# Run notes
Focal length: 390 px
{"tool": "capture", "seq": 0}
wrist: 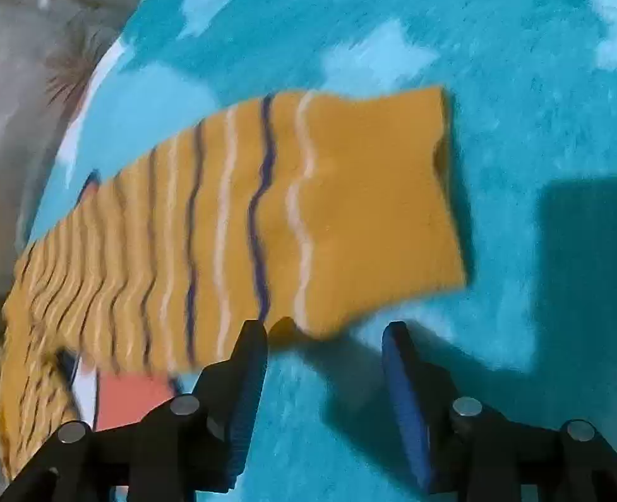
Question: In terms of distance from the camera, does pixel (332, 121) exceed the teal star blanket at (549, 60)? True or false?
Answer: True

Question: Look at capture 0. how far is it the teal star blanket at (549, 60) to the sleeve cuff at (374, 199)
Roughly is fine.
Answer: 7 cm

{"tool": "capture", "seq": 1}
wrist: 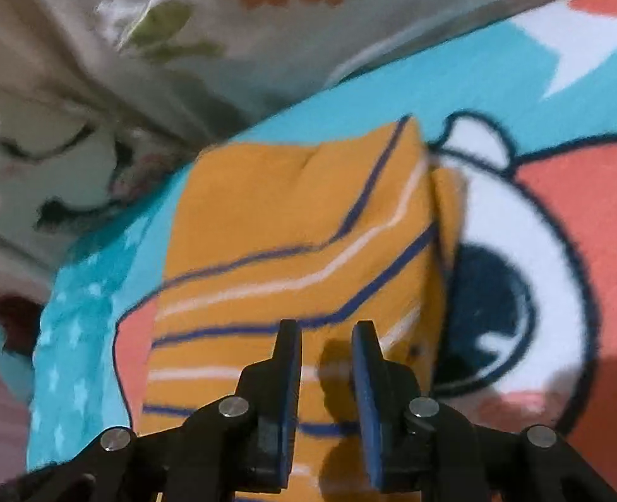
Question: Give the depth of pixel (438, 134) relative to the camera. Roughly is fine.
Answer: 23 cm

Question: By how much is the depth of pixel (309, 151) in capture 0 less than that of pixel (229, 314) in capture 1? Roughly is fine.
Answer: 6 cm

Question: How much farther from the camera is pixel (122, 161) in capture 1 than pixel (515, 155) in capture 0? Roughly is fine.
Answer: 34 cm

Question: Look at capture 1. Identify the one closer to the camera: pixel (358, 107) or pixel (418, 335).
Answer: Pixel (418, 335)

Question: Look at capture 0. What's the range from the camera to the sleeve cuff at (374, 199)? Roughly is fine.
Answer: 12 cm

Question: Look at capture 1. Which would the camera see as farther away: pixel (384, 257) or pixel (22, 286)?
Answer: Pixel (22, 286)

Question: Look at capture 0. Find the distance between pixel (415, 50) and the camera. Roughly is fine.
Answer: 12 cm

